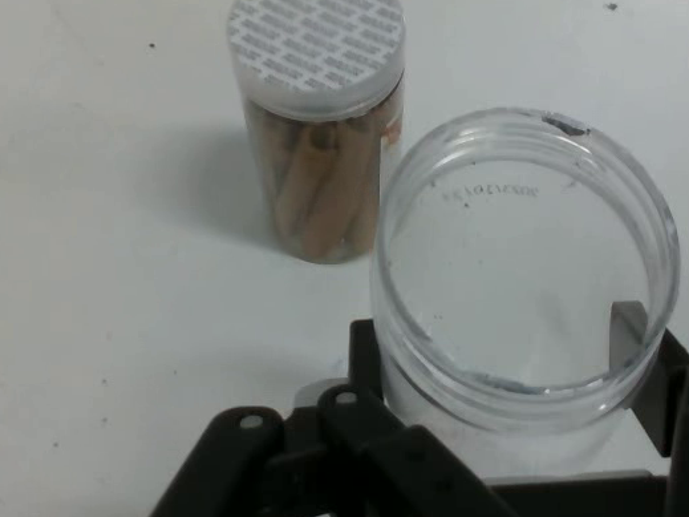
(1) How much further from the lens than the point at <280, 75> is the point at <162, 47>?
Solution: 17.1cm.
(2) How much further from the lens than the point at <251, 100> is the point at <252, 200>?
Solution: 10.1cm.
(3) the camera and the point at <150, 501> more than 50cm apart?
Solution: No.
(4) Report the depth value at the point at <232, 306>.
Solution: 36.6cm.
